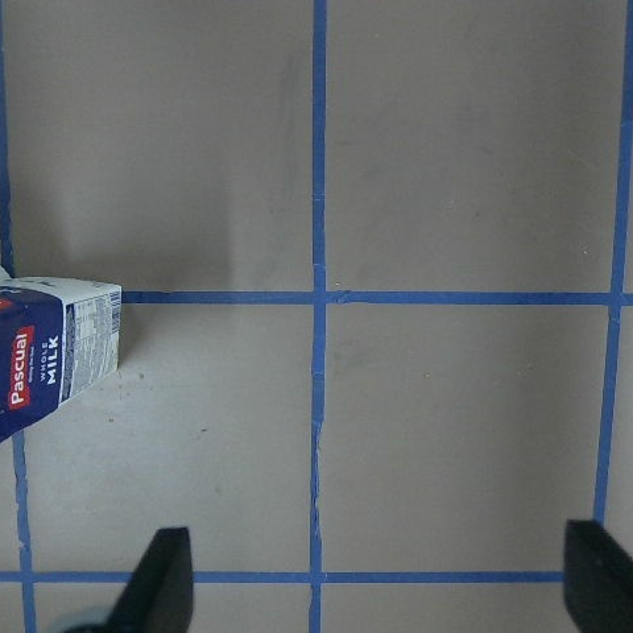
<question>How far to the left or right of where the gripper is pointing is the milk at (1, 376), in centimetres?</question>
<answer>left by 18.3 centimetres</answer>
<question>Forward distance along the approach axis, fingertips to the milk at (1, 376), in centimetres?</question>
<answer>16.1 centimetres</answer>
